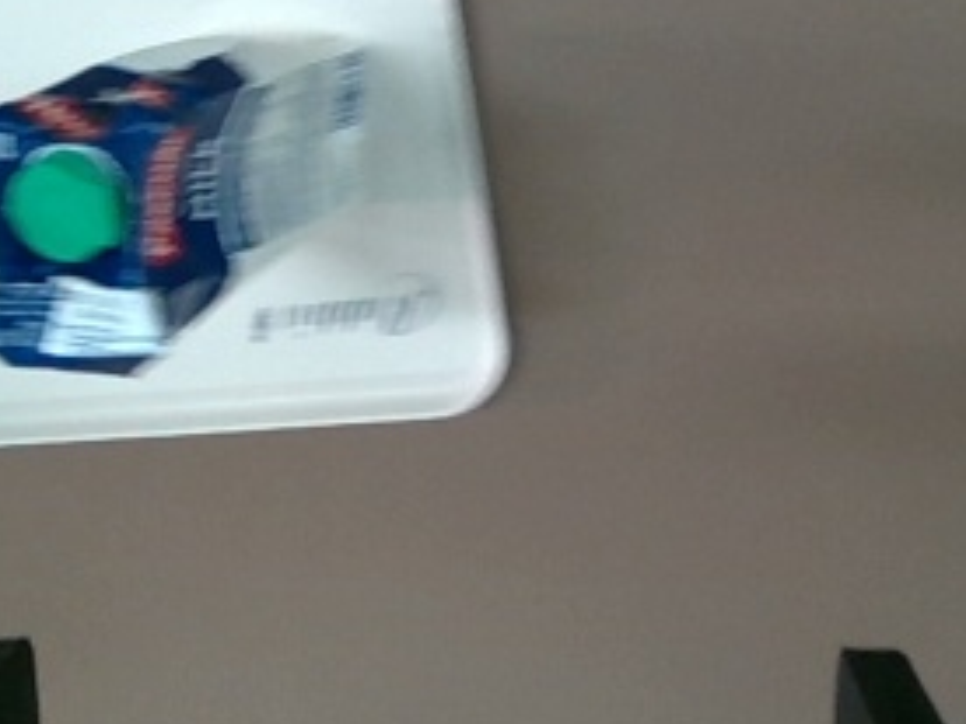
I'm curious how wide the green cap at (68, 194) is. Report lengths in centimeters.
about 3.5 cm
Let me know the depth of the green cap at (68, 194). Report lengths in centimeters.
about 39.7 cm
